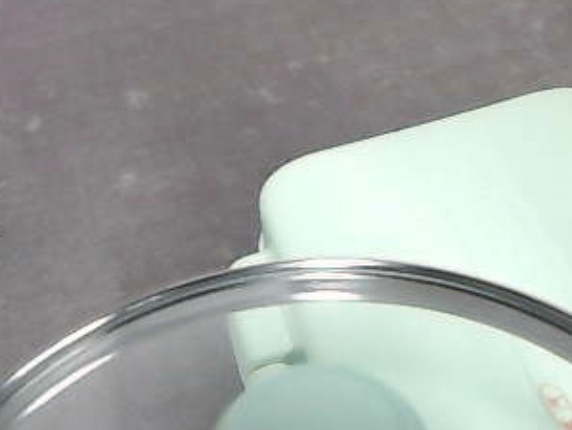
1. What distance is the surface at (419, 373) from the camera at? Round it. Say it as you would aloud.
Eight inches
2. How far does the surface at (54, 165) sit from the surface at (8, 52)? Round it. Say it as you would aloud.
Five inches
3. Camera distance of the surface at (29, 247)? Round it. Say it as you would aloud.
Nineteen inches
